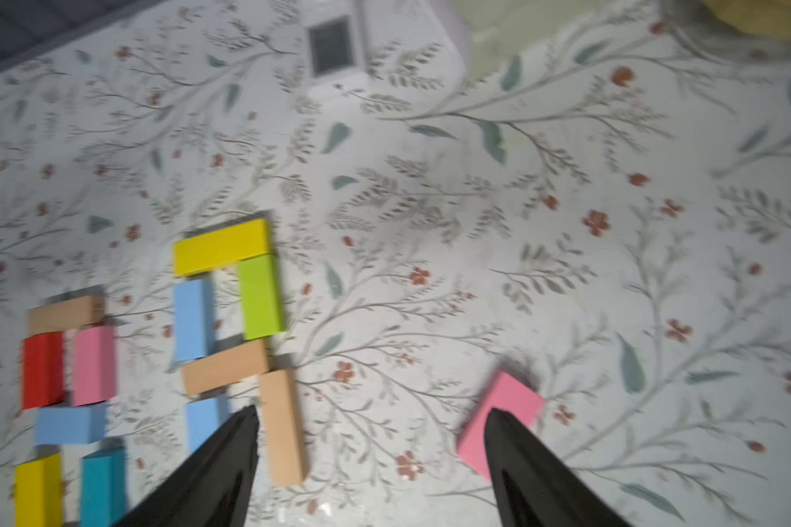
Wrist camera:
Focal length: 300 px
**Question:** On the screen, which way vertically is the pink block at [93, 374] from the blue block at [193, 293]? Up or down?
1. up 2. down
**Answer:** 2

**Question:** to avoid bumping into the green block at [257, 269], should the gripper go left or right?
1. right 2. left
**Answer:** 1

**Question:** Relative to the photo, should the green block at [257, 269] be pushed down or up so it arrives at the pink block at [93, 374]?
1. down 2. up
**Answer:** 1

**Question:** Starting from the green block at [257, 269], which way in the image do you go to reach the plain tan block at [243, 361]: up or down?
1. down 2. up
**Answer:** 1

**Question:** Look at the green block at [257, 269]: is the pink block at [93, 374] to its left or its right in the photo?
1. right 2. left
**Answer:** 2

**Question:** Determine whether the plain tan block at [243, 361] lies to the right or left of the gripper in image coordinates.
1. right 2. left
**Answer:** 2

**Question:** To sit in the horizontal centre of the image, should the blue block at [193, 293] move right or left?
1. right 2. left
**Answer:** 1

